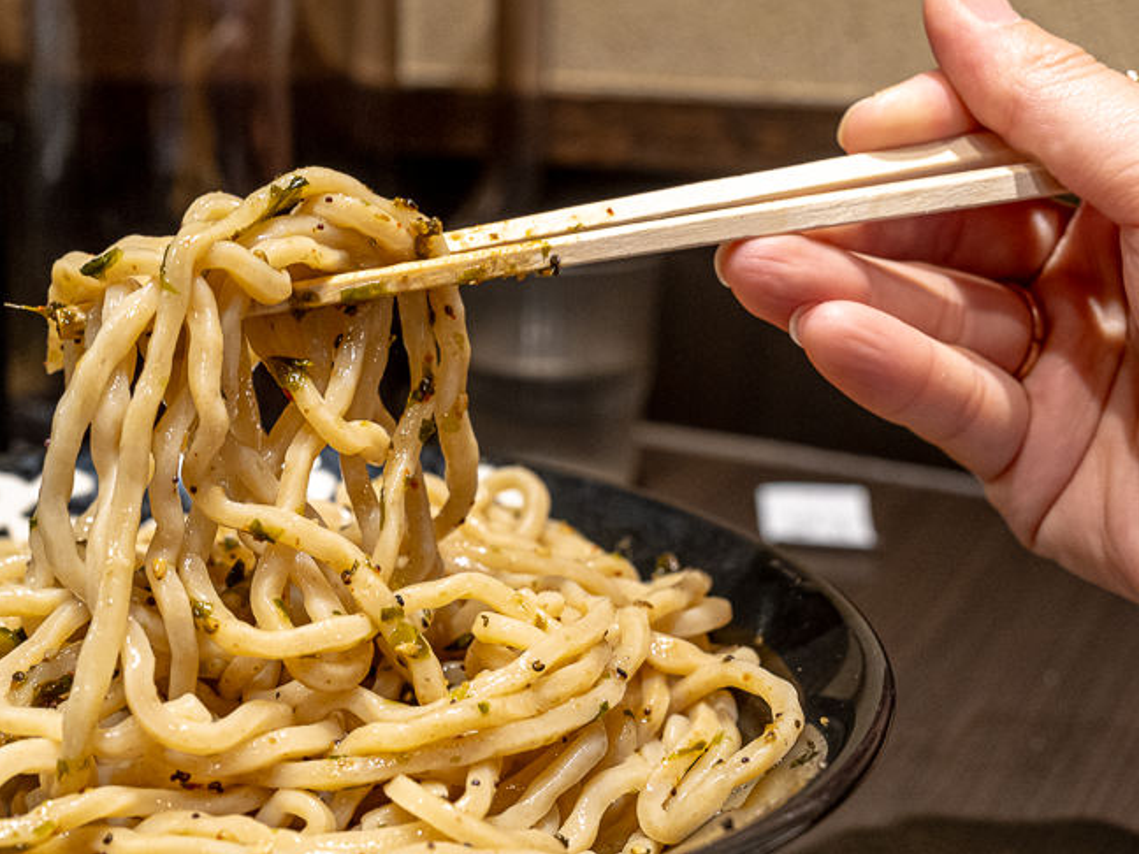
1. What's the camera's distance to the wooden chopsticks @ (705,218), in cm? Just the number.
41.6
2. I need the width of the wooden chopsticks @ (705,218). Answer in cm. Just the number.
1.0
